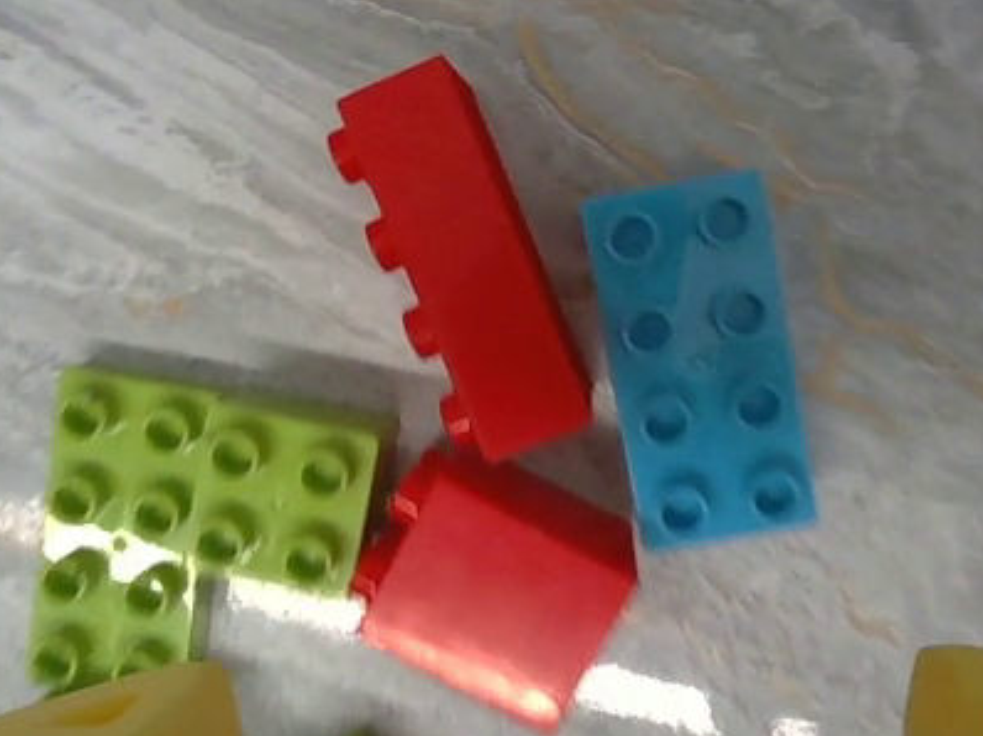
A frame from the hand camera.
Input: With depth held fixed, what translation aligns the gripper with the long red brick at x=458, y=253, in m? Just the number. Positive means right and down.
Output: [-0.017, -0.018]
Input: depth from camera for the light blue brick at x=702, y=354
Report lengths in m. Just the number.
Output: 0.167
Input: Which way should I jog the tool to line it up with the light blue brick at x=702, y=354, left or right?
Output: right
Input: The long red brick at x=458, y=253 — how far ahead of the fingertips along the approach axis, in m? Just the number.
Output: 0.077
